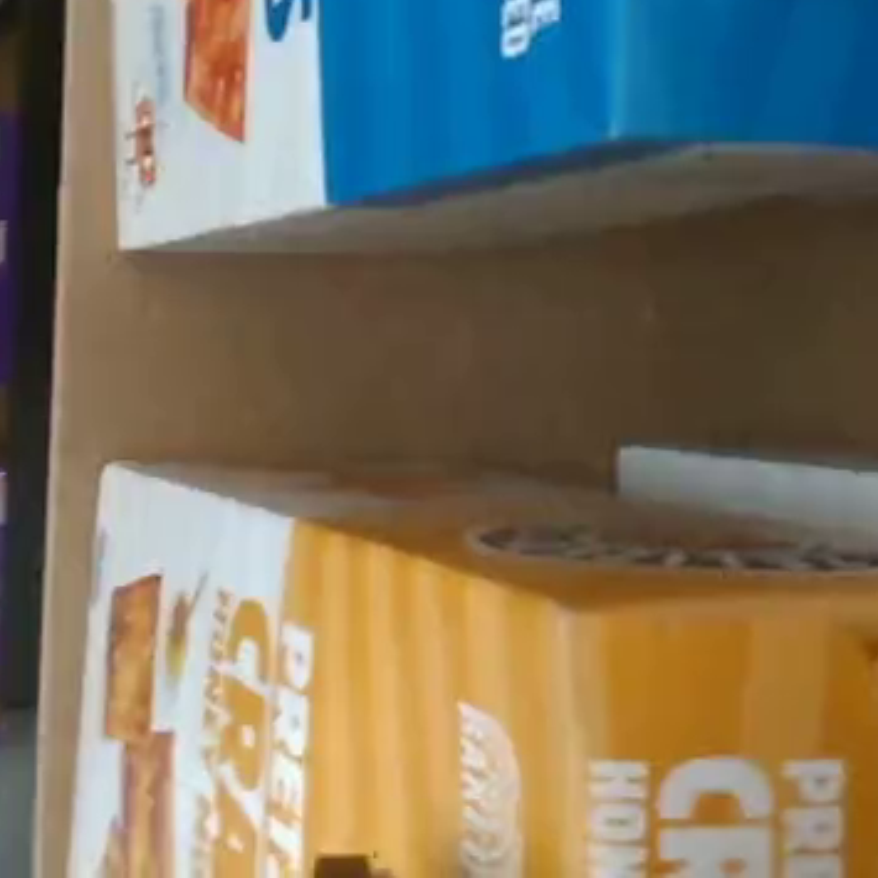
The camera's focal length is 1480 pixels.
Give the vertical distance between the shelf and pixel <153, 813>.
Its height is 7.5 centimeters.

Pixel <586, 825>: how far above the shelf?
Its height is 21.3 centimeters.

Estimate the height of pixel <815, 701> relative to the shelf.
Its height is 21.7 centimeters.

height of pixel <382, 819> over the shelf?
Its height is 16.9 centimeters.

